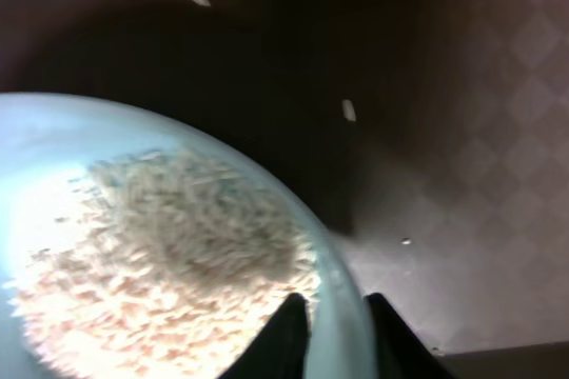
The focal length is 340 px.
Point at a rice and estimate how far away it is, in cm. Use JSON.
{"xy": [146, 300], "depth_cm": 10.4}
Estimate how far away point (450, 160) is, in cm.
11.2
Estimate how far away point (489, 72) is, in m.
0.10
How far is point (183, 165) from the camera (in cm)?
9.7
